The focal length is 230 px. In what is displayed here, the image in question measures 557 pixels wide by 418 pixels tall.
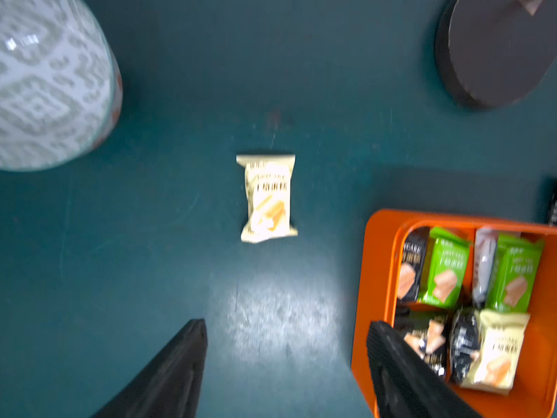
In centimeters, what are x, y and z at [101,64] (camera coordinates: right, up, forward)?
(-11.4, 8.8, 15.4)

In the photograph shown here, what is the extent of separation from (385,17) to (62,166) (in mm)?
323

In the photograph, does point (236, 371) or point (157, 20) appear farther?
point (236, 371)

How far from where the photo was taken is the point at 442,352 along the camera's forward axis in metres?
0.242

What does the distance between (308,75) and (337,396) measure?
1.037 feet

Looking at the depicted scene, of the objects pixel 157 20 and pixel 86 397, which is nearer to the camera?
pixel 157 20

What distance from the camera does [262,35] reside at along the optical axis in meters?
0.212

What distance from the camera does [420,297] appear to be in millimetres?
238

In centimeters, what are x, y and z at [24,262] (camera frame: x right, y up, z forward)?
(-22.3, -4.4, 21.7)

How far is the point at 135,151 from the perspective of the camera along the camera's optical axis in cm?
21.5

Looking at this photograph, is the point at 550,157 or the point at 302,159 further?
the point at 550,157

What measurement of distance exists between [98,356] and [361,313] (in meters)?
0.256

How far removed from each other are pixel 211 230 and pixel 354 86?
7.49 inches

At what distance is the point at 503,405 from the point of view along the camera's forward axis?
0.235 metres

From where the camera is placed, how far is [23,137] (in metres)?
0.150

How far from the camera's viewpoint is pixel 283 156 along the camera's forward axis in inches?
8.68

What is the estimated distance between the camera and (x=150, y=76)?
20.9 centimetres
